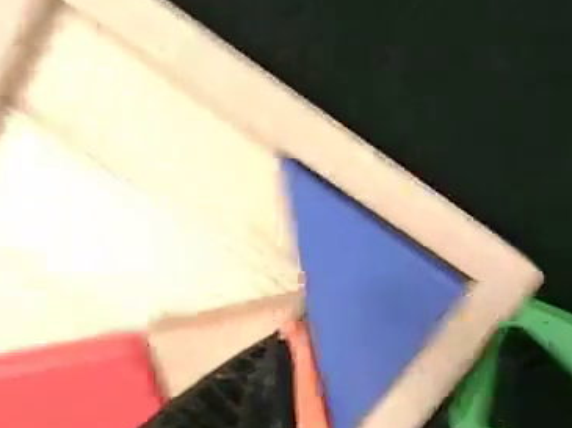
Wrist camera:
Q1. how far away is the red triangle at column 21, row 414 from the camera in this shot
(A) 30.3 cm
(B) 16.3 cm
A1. (B) 16.3 cm

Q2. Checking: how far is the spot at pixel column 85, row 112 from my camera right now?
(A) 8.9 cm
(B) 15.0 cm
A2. (B) 15.0 cm

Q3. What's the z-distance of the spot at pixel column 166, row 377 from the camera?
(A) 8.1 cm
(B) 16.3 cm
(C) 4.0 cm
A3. (B) 16.3 cm

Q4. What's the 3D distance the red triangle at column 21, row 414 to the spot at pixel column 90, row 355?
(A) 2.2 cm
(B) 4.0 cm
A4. (A) 2.2 cm

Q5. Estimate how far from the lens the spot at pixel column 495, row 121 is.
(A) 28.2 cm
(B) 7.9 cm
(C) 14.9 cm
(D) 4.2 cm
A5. (C) 14.9 cm

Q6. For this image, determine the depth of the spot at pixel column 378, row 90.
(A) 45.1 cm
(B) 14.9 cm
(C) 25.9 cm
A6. (B) 14.9 cm

